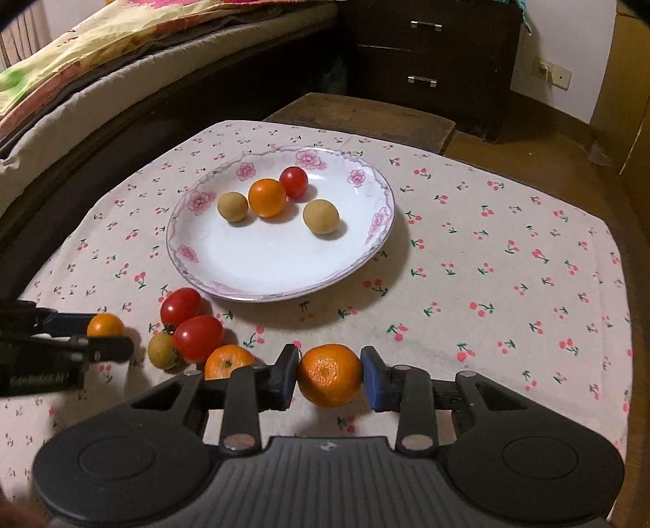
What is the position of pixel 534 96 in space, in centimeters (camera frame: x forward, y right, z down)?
(86.8, 86.8, -78.5)

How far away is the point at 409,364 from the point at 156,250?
0.238m

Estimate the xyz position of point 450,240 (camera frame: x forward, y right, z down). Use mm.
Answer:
(240, 103, -36)

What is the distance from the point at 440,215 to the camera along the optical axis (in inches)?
10.18

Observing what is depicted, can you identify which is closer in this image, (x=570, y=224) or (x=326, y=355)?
(x=326, y=355)

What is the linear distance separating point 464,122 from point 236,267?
94.6cm

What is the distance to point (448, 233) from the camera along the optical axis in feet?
0.802

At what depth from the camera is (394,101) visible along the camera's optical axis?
87.3 centimetres

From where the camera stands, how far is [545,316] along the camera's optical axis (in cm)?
18.9

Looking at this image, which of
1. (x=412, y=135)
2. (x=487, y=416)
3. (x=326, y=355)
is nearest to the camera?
(x=487, y=416)

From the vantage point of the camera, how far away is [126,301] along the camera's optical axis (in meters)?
0.221

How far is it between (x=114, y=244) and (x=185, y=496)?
0.312 meters

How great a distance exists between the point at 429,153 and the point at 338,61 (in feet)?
2.413

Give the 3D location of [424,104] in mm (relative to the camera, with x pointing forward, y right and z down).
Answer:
(841, 318, -587)

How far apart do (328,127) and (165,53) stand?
29.6cm

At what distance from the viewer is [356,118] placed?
0.407 meters

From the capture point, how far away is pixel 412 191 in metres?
0.281

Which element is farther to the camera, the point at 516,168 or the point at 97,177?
the point at 516,168

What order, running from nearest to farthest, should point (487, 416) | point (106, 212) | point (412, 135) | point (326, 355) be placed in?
point (487, 416)
point (326, 355)
point (106, 212)
point (412, 135)

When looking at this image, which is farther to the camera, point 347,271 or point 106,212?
point 106,212

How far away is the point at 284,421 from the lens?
166 mm

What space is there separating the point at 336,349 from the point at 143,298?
18.4 centimetres

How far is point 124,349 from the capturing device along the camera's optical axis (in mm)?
174
